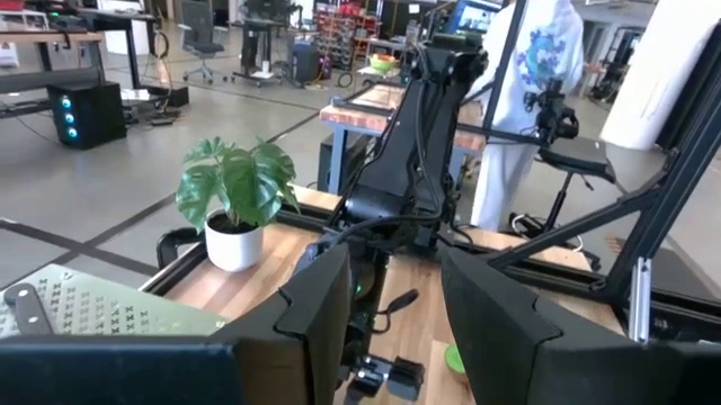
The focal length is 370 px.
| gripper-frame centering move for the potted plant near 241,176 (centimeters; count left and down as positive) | (+18.0, +7.9) |
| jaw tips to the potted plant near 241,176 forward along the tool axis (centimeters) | 39.2 |
